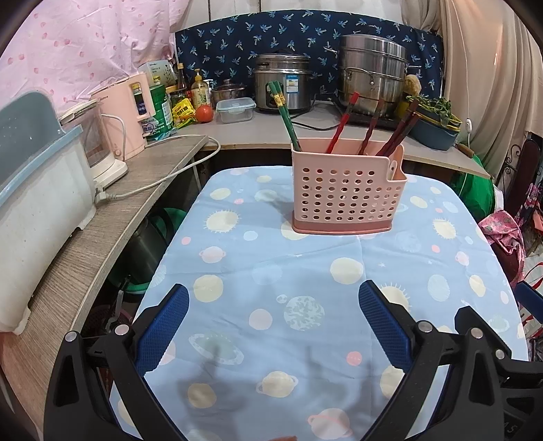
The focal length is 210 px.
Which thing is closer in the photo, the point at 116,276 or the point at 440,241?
the point at 440,241

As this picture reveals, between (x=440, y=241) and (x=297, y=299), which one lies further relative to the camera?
(x=440, y=241)

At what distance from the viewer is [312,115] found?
78.9 cm

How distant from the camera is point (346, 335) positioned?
224mm

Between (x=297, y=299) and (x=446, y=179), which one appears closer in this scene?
(x=297, y=299)

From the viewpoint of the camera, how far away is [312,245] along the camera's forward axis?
33.7cm

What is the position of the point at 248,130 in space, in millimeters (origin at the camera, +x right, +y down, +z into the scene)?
(-76, -301, 662)

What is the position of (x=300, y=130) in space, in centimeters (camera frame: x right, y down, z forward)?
(9.3, -29.2, 64.4)

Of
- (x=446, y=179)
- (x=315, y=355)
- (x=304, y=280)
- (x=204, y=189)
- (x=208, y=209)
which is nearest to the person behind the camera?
(x=315, y=355)

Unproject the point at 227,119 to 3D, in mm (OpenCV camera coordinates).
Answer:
(-164, -379, 724)

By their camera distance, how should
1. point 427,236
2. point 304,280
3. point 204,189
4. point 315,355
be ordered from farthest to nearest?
point 204,189
point 427,236
point 304,280
point 315,355

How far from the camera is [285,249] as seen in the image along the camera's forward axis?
335 mm

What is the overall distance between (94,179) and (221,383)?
1.719ft

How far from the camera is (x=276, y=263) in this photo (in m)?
0.316

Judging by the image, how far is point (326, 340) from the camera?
8.77 inches

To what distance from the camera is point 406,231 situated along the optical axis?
0.339 meters

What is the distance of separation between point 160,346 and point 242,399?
177 mm

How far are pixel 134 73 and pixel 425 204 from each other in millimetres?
1198

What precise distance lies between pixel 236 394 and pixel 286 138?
0.609 meters

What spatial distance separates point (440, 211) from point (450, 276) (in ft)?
0.628

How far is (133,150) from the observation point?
1.704ft

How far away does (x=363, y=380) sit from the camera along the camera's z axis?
177 millimetres

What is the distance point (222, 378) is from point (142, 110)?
77.9 centimetres
